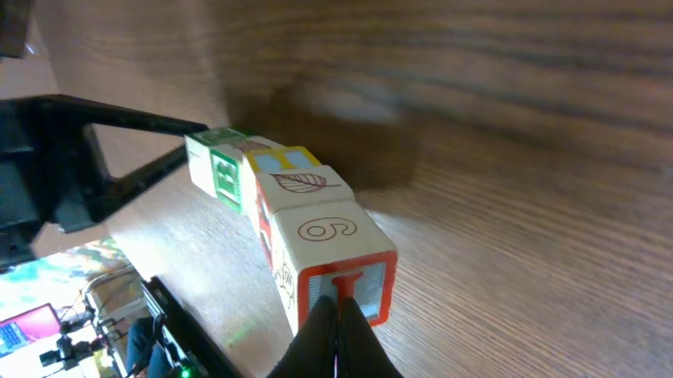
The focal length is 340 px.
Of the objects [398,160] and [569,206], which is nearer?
[569,206]

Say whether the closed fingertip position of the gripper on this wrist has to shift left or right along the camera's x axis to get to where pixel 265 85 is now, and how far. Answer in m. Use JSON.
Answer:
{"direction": "left", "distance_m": 0.036}

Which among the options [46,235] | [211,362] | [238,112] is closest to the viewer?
[238,112]

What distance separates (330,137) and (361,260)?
80 millimetres

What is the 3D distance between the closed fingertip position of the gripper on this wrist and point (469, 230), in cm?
5.7

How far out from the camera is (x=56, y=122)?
6.26 inches

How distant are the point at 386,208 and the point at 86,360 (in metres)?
2.17

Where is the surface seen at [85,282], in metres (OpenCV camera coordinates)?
(-1.550, 0.596, 2.113)

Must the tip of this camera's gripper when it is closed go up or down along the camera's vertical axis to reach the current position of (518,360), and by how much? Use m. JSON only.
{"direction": "down", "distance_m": 0.026}

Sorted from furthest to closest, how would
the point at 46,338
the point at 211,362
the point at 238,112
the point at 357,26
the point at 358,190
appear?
the point at 46,338 > the point at 211,362 > the point at 238,112 > the point at 358,190 > the point at 357,26

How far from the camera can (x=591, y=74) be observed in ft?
0.27

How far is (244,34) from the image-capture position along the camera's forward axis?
18.1 centimetres

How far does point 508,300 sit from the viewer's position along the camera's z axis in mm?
116

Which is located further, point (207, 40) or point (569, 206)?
point (207, 40)

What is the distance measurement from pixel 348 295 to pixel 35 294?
2.61 m

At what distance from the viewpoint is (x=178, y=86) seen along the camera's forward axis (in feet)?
0.85

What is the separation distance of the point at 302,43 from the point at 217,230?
0.19 metres

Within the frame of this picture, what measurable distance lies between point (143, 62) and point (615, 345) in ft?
1.17

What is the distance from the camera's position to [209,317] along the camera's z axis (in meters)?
0.38

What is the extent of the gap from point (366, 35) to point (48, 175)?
0.16m

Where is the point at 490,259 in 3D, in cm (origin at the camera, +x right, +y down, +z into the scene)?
(5.4, 2.5, 11.6)

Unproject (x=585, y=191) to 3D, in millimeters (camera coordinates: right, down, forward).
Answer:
(68, 1, 91)

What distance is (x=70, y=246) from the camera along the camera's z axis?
73.2 cm

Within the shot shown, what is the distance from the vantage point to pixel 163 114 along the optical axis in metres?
0.30

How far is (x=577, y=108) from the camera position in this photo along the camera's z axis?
0.285 ft

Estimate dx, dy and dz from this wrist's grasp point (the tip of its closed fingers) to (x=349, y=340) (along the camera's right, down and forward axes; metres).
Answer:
(0.003, -0.004, -0.027)
